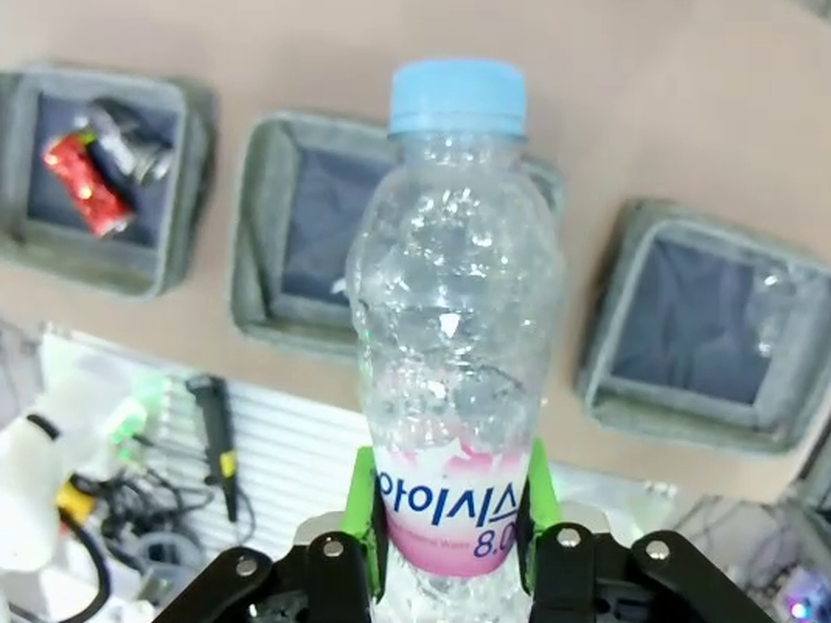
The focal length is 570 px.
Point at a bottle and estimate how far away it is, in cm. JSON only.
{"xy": [452, 280], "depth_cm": 10.3}
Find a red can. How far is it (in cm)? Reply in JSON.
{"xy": [101, 207], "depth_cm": 53.3}
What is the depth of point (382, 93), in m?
0.525
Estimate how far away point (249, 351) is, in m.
0.632
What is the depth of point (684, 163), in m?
0.529
